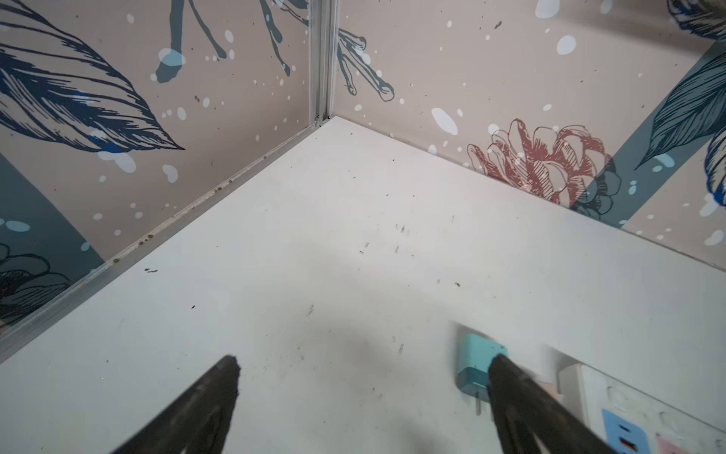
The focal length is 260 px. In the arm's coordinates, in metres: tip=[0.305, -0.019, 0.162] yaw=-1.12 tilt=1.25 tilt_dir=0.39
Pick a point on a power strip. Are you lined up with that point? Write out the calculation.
Power strip: pixel (641, 426)
Where the gripper would land if lowered straight down: (326, 435)
Gap right in the image ≈ 0.258 m
Gap up in the image ≈ 0.004 m
Image right, in the arm's axes = (cos(yaw), sin(yaw)) = (cos(-1.12), sin(-1.12)) = (0.436, -0.900)
Image up, in the arm's axes = (-sin(yaw), cos(yaw)) = (0.900, 0.436)
Move = gap right × image right + gap up × image up = 0.258 × (0.436, -0.900) + 0.004 × (0.900, 0.436) = (0.116, -0.230) m
Target = tip + move = (0.305, -0.019) + (0.116, -0.230) = (0.421, -0.249) m
Distance to move = √(0.116² + (-0.230)²) = 0.258 m
Lined up (within 0.02 m)? 0.258 ≥ 0.02, so no
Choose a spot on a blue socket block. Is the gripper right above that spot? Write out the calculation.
Blue socket block: pixel (480, 350)
Where the gripper would land if lowered straight down: (326, 435)
Gap right in the image ≈ 0.136 m
Gap up in the image ≈ 0.056 m
Image right, in the arm's axes = (cos(yaw), sin(yaw)) = (cos(-1.12), sin(-1.12)) = (0.436, -0.900)
Image up, in the arm's axes = (-sin(yaw), cos(yaw)) = (0.900, 0.436)
Move = gap right × image right + gap up × image up = 0.136 × (0.436, -0.900) + 0.056 × (0.900, 0.436) = (0.110, -0.098) m
Target = tip + move = (0.305, -0.019) + (0.110, -0.098) = (0.415, -0.117) m
Distance to move = √(0.110² + (-0.098)²) = 0.147 m
Lined up (within 0.02 m)? 0.147 ≥ 0.02, so no
